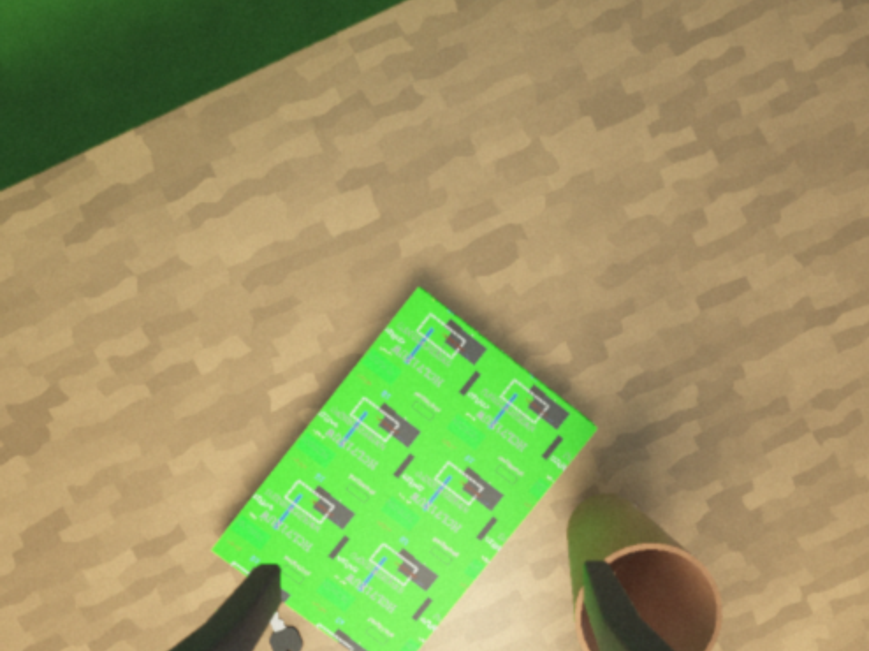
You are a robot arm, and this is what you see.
[request] What horizontal-and-vertical displacement aligns the gripper with the key?
[reply] 125 mm to the left and 189 mm down
[request] What horizontal-and-vertical displacement aligns the gripper with the surface at <74, 644>?
[reply] 268 mm to the left and 192 mm down
[request] What horizontal-and-vertical displacement aligns the gripper with the surface at <155, 625>?
[reply] 213 mm to the left and 179 mm down
[request] Q: lateral offset of the book from the end effector's fingertips.
[reply] 38 mm to the left
[request] From fingertips to the cup, what's the distance?
[reply] roughly 315 mm
